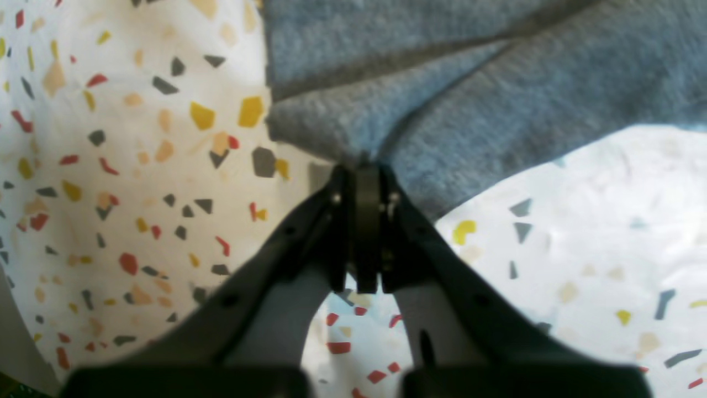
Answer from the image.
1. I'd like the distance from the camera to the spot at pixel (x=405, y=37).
12 cm from the camera.
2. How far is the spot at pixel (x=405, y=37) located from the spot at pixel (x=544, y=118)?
It comes to 6 cm.
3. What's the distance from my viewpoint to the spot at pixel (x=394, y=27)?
Around 11 cm.
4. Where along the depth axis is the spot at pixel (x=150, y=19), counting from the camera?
I'd estimate 13 cm.
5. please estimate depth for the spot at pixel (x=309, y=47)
12 cm or so.
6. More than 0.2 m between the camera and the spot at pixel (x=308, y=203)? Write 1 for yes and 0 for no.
0
